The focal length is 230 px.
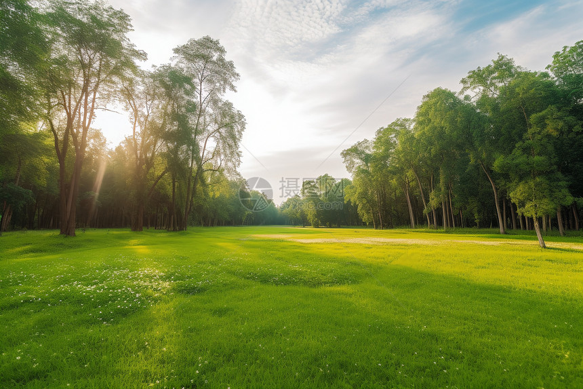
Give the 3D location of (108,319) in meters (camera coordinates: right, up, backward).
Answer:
(-5.55, -3.79, -7.05)

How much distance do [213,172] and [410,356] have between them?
46870 millimetres

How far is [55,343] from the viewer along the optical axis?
5555mm

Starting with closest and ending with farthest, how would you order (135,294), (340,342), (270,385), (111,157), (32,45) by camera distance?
1. (270,385)
2. (340,342)
3. (135,294)
4. (32,45)
5. (111,157)

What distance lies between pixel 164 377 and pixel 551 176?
41.0 meters

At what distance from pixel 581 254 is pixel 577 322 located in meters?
15.8

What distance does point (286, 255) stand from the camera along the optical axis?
19.0 metres

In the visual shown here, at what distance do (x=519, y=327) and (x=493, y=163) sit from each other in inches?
1543

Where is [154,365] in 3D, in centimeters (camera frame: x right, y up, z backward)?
(-282, -353, -480)

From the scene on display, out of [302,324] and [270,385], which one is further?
[302,324]

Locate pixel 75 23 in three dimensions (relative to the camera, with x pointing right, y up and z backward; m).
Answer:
(-21.16, 16.74, -22.77)

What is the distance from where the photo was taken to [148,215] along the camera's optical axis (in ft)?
209

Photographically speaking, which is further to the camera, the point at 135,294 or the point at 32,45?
the point at 32,45

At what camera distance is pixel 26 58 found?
18.0 metres

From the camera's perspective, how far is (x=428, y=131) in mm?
44250

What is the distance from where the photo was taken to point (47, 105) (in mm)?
23562

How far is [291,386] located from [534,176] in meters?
38.0

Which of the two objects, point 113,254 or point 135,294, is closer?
point 135,294

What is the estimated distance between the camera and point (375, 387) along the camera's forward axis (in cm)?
434

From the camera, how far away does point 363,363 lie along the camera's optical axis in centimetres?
497

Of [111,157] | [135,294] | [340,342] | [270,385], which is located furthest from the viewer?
[111,157]

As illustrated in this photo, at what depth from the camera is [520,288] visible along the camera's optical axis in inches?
396

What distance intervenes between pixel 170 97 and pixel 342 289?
1593 inches
